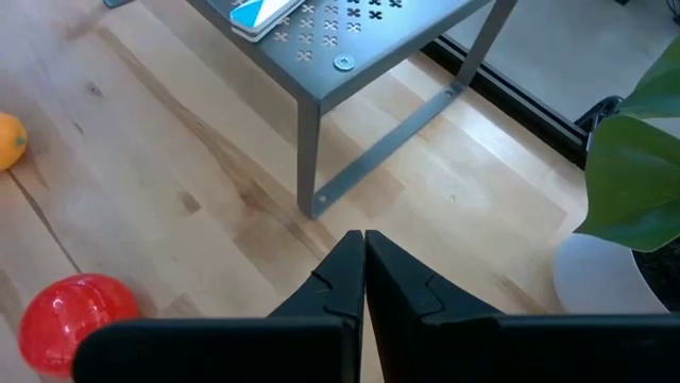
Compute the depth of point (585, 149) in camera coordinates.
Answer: I'd say 306 mm.
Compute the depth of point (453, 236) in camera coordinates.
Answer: I'd say 273 mm.
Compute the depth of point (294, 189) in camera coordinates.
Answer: I'd say 277 mm.
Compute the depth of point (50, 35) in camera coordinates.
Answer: I'd say 322 mm.
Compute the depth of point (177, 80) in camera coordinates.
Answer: I'd say 315 mm.
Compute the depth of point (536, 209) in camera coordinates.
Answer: I'd say 293 mm.
